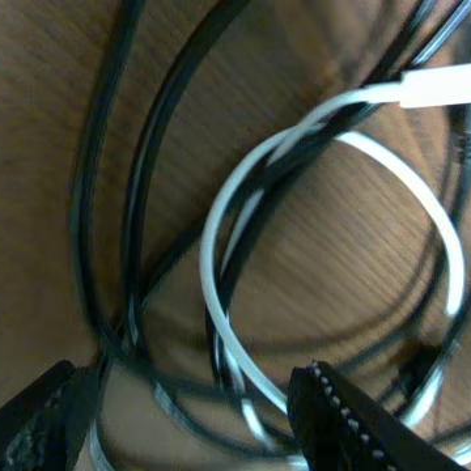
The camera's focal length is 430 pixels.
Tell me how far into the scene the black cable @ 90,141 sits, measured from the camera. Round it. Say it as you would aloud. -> ten centimetres
